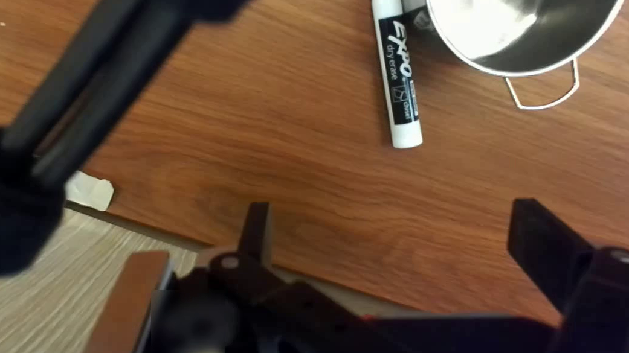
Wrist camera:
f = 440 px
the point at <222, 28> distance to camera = 276mm
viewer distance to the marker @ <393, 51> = 264mm
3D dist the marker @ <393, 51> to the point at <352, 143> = 67mm
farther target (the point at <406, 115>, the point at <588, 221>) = the point at <588, 221>
